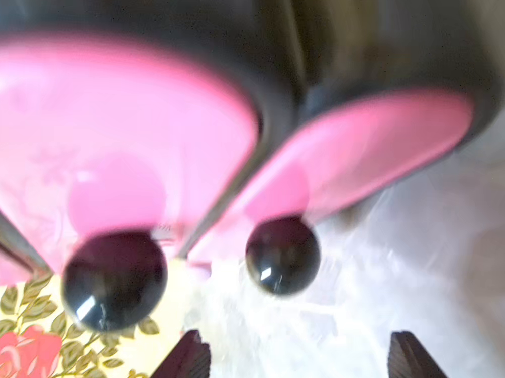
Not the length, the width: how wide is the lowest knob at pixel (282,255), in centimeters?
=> around 3.0 cm
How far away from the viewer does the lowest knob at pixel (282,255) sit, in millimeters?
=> around 129 mm
